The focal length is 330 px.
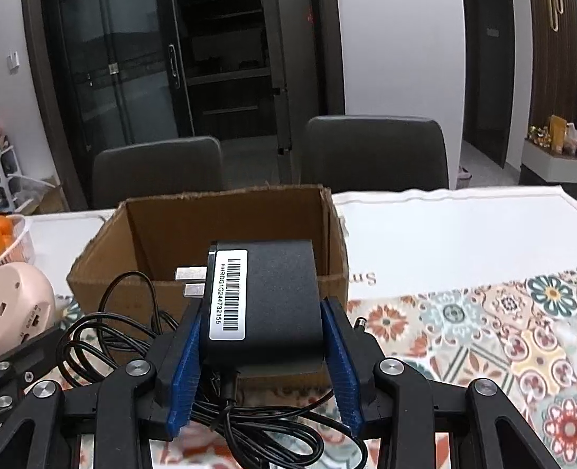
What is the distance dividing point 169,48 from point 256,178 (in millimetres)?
1270

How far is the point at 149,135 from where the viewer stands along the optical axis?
151.4cm

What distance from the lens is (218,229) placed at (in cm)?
35.9

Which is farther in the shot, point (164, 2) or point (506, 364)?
point (164, 2)

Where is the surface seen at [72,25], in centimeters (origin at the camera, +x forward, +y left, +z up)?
(113.7, 109.3, 107.6)

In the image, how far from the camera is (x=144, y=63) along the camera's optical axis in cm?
129.6

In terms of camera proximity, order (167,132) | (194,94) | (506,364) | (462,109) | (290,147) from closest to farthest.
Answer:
1. (506,364)
2. (462,109)
3. (167,132)
4. (290,147)
5. (194,94)

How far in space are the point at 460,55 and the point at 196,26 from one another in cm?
271.6

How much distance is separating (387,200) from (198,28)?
3190mm

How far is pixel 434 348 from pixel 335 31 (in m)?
1.26

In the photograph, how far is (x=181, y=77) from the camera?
1339 mm

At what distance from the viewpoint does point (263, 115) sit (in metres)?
3.17

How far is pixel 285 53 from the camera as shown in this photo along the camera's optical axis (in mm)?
1402

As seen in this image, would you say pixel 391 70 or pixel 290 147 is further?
pixel 290 147

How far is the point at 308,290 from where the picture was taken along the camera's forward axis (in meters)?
0.11

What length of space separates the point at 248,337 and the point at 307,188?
0.820 feet

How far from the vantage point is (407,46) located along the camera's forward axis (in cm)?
116.3

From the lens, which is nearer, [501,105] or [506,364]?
[506,364]

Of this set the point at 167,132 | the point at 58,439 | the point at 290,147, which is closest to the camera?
the point at 58,439

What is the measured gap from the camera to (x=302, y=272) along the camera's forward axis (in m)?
0.11

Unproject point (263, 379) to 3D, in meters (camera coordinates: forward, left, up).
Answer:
(0.285, 0.021, -0.137)

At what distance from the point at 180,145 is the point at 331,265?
1.752 feet

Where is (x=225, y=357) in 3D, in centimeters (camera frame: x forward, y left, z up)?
(9.6, 1.9, -3.9)
